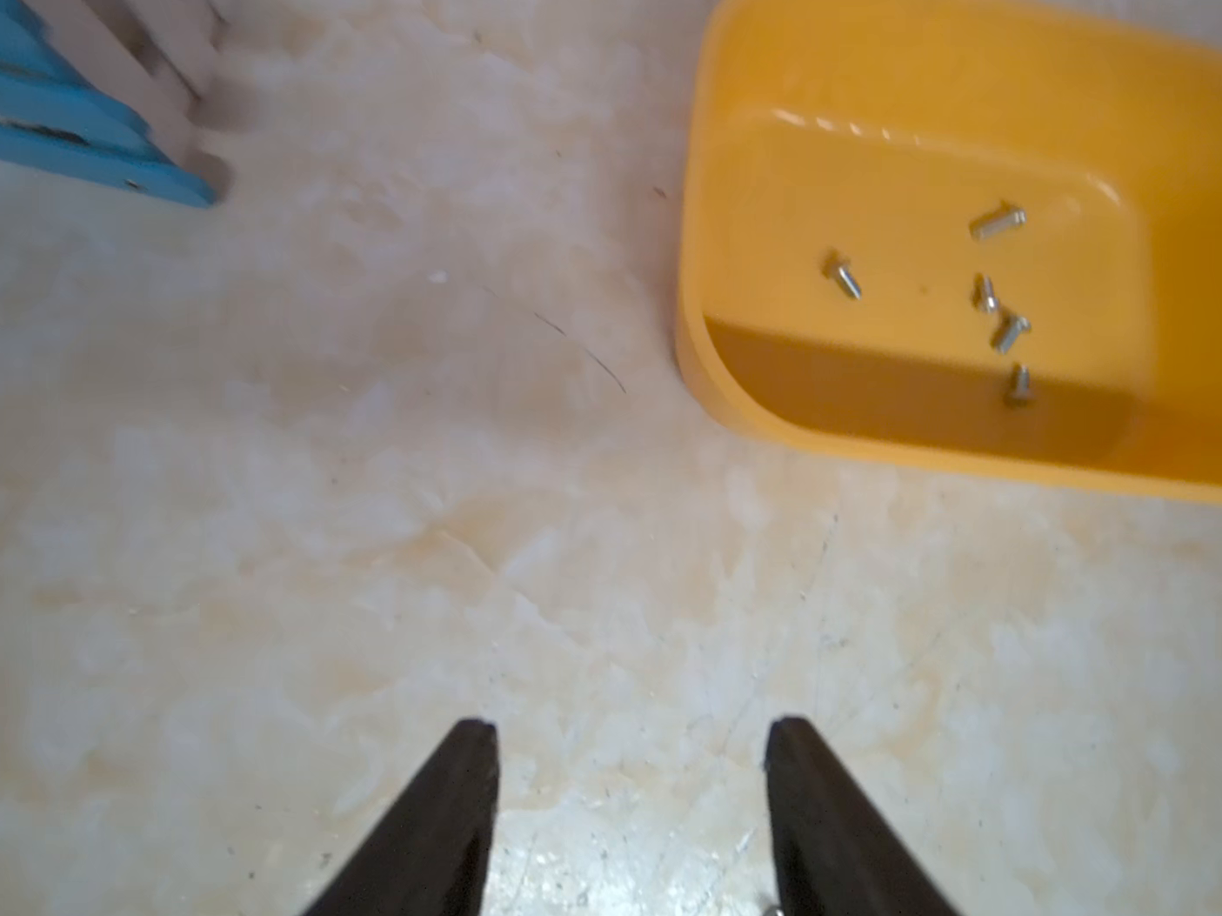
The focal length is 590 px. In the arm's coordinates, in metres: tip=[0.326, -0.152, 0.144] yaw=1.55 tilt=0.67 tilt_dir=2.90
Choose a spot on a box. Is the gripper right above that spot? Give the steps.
Box: at (866, 451)
Where the gripper would land: (565, 631)
Offset right in the picture ≈ 0.087 m
Offset up in the picture ≈ 0.057 m
Picture right, in the arm's axes = (cos(yaw), sin(yaw)) = (cos(1.55), sin(1.55)) = (0.021, 1.000)
Picture up, in the arm's axes = (-sin(yaw), cos(yaw)) = (-1.000, 0.021)
Move = offset right * picture right + offset up * picture up = 0.087 * (0.021, 1.000) + 0.057 * (-1.000, 0.021) = (-0.055, 0.088) m
Goal = tip + move = (0.326, -0.152) + (-0.055, 0.088) = (0.271, -0.064) m
Length of the move = sqrt((-0.055)^2 + 0.088^2) = 0.104 m
Lined up (within 0.02 m)? 0.104 >= 0.02, so no
